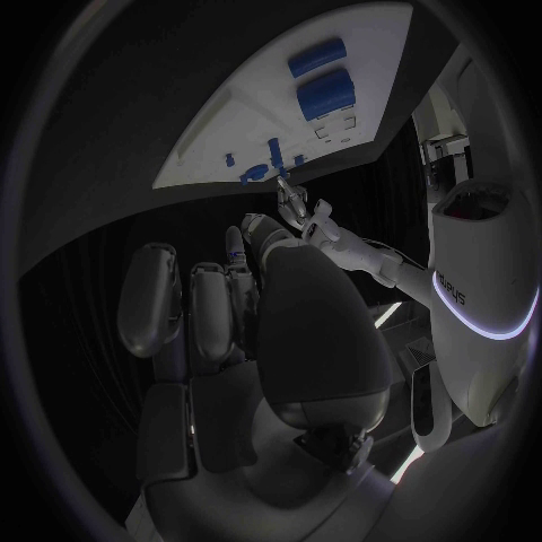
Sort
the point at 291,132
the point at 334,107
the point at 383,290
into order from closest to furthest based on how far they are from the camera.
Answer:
the point at 334,107 → the point at 291,132 → the point at 383,290

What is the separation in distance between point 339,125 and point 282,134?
89 millimetres

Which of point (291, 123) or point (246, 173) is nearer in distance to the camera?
point (291, 123)

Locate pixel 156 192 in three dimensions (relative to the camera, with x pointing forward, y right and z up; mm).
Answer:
(257, -235, 132)

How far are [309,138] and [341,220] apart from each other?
3.357ft

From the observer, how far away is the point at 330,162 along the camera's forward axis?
1.548ft

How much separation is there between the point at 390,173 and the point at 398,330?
7.944ft

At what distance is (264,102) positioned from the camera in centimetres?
12.4

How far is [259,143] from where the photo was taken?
202 mm

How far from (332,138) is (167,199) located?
400 mm

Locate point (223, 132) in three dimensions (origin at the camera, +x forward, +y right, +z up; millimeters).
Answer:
(147, -52, 129)

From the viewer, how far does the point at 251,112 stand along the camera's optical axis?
13.0 centimetres

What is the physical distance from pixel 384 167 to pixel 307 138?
124.9cm

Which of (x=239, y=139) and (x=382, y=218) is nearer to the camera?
(x=239, y=139)

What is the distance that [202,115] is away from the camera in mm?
121

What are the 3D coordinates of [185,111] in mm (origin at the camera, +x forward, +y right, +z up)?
(114, -86, 135)

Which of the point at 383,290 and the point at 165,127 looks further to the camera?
the point at 383,290

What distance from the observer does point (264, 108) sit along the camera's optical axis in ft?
0.437

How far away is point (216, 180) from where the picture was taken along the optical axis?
33.5cm

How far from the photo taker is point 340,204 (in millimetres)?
1095

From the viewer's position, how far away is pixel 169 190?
0.281m

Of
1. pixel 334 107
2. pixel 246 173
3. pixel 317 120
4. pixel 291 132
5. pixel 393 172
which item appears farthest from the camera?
pixel 393 172
